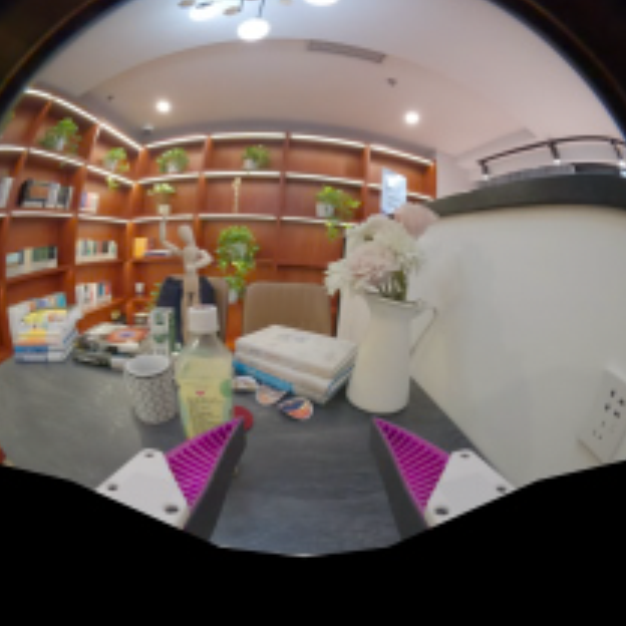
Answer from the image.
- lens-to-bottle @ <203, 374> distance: 23.1cm
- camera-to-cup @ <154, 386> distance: 33.6cm
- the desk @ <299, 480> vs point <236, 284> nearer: the desk @ <299, 480>
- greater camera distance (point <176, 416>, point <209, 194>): point <209, 194>
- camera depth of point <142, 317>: 233.2cm
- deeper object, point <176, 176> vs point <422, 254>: point <176, 176>
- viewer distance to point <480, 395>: 36.3cm
